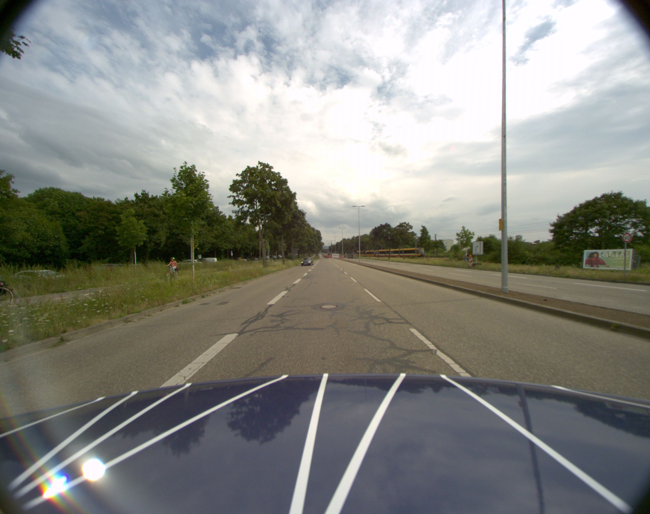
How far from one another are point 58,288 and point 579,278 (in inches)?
1210

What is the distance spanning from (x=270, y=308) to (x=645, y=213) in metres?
52.0

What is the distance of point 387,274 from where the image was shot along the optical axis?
775 inches

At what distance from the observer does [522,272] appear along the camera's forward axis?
21046 millimetres

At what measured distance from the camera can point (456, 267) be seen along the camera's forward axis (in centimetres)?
3116

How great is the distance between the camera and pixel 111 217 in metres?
28.2

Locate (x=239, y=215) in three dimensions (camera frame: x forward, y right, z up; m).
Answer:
(25.64, -9.73, 4.90)

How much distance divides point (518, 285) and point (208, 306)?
1595 centimetres

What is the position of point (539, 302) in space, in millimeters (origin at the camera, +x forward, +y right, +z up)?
(8167, 7617, -1514)

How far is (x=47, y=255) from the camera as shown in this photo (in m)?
26.3

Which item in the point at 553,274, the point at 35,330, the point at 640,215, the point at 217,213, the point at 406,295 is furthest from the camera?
the point at 217,213

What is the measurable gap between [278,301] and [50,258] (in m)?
32.9

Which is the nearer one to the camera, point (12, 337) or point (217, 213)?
point (12, 337)

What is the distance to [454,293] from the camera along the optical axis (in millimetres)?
9464

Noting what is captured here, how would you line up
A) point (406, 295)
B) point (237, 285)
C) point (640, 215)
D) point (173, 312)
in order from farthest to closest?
point (640, 215)
point (237, 285)
point (406, 295)
point (173, 312)

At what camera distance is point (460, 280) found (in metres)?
15.7

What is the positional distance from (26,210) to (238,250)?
5618cm

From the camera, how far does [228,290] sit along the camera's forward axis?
12.1 metres

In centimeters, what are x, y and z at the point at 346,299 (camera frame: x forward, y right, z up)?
(924, 83, -162)

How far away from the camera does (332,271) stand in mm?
26411

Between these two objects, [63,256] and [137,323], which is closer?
[137,323]

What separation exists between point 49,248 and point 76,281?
21371mm

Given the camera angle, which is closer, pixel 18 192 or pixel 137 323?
pixel 137 323
